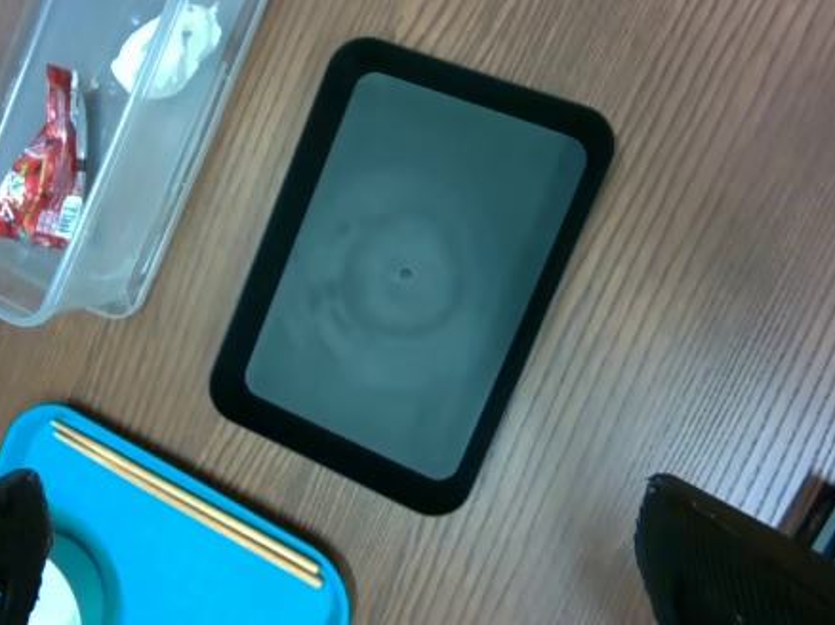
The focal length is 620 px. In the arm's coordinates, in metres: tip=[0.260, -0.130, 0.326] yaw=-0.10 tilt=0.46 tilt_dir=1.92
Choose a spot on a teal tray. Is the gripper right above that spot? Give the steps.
Teal tray: at (182, 576)
Where the gripper would land: (445, 324)
Gap right in the image ≈ -0.196 m
Gap up in the image ≈ -0.198 m
Image right, in the arm's axes = (cos(yaw), sin(yaw)) = (cos(-0.10), sin(-0.10)) = (0.995, -0.100)
Image up, in the arm's axes = (-sin(yaw), cos(yaw)) = (0.100, 0.995)
Move = gap right × image right + gap up × image up = -0.196 × (0.995, -0.100) + (-0.198) × (0.100, 0.995) = (-0.215, -0.177) m
New position = tip + move = (0.260, -0.130) + (-0.215, -0.177) = (0.045, -0.307) m
Length of the move = √((-0.215)² + (-0.177)²) = 0.278 m
Lined up (within 0.02 m)? 0.278 ≥ 0.02, so no
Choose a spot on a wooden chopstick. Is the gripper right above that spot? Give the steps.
Wooden chopstick: at (206, 513)
Where the gripper would land: (445, 324)
Gap right in the image ≈ -0.173 m
Gap up in the image ≈ -0.145 m
Image right, in the arm's axes = (cos(yaw), sin(yaw)) = (cos(-0.10), sin(-0.10)) = (0.995, -0.100)
Image up, in the arm's axes = (-sin(yaw), cos(yaw)) = (0.100, 0.995)
Move = gap right × image right + gap up × image up = -0.173 × (0.995, -0.100) + (-0.145) × (0.100, 0.995) = (-0.187, -0.127) m
New position = tip + move = (0.260, -0.130) + (-0.187, -0.127) = (0.073, -0.257) m
Length of the move = √((-0.187)² + (-0.127)²) = 0.226 m
Lined up (within 0.02 m)? 0.226 ≥ 0.02, so no
